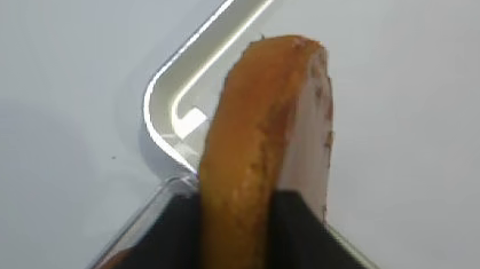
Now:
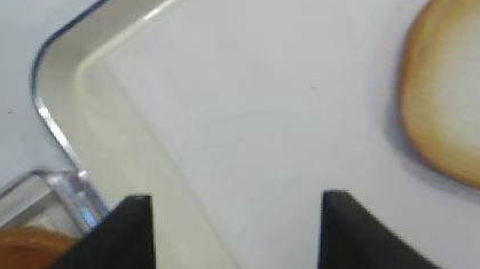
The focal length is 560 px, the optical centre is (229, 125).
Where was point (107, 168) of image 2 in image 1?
hidden
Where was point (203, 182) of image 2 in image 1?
hidden
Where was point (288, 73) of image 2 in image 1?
[332, 66]
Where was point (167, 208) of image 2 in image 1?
hidden
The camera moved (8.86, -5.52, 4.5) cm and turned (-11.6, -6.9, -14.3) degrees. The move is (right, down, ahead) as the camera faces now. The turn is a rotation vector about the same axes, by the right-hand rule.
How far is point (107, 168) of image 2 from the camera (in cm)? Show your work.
Same point in image 1: hidden, so can't triangulate
Depth by eye ≈ 27.4 cm
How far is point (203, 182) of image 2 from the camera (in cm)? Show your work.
Same point in image 1: hidden, so can't triangulate
Depth by eye ≈ 28.0 cm
